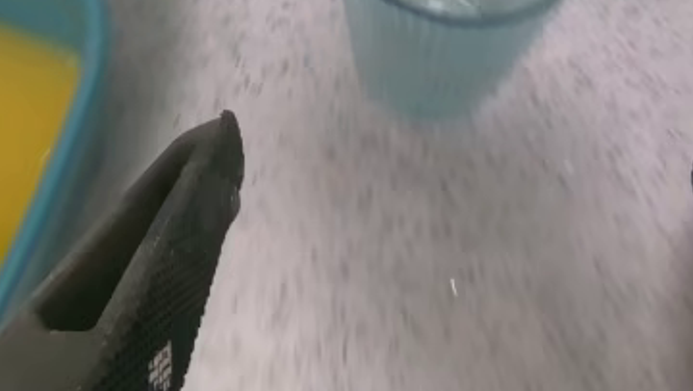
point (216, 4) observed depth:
30.0 centimetres
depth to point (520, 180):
27.7 centimetres
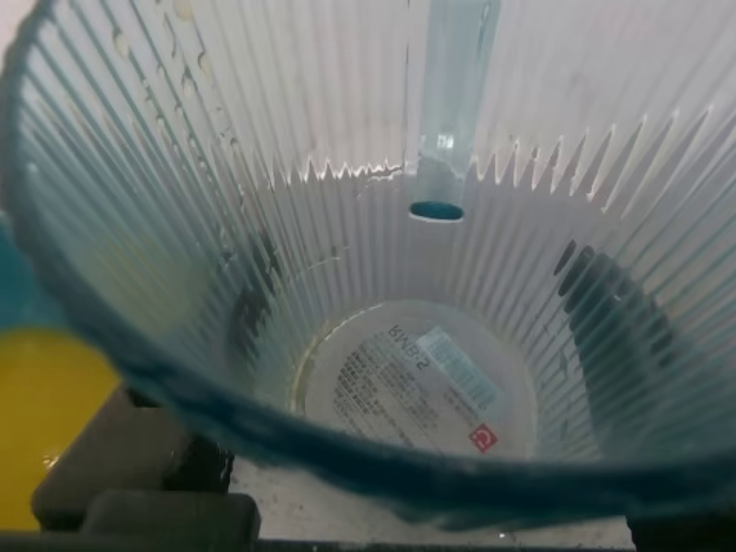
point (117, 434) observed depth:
7.4 centimetres
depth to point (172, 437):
7.6 centimetres
